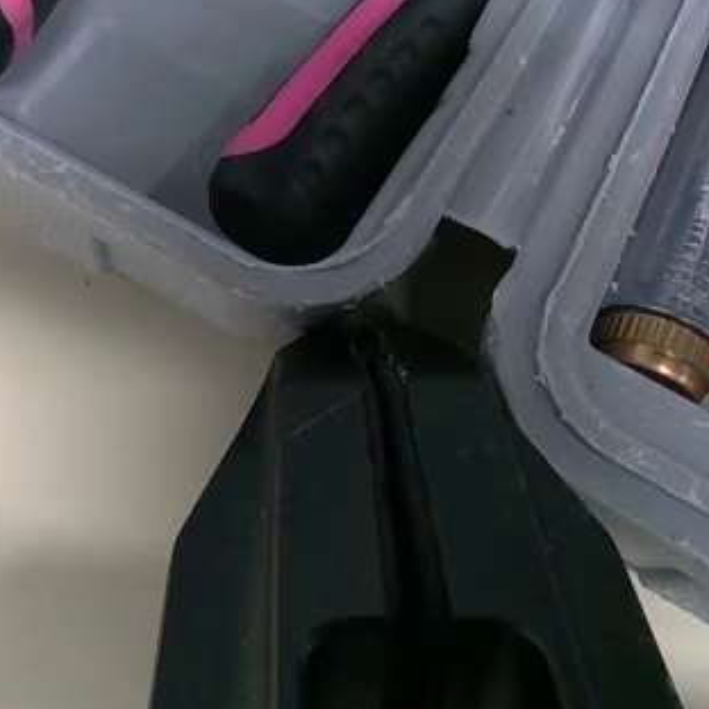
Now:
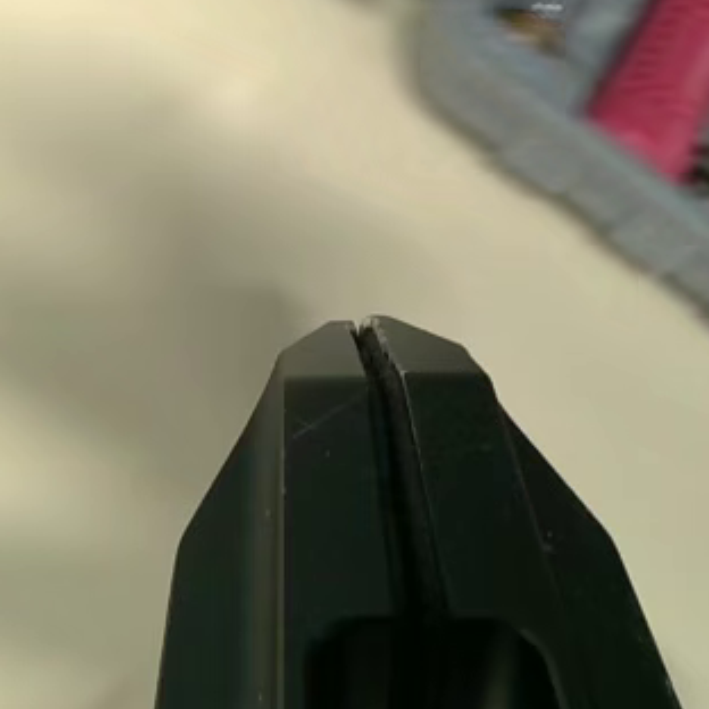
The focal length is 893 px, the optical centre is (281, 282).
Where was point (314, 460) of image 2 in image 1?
on the gripper
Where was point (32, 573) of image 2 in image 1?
out of view
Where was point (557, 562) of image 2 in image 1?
on the gripper
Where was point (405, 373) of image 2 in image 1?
on the gripper
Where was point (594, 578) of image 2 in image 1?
on the gripper
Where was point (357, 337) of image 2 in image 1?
on the gripper
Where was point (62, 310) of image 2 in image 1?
out of view
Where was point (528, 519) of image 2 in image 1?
on the gripper
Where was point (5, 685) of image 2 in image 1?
out of view
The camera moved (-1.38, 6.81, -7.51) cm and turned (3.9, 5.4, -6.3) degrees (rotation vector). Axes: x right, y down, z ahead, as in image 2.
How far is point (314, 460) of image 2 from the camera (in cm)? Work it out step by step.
In image 1: it moves with the camera, so can't triangulate
Depth ≈ 6.7 cm
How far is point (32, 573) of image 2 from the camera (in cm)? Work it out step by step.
In image 1: out of view, so can't triangulate
Depth ≈ 11.6 cm
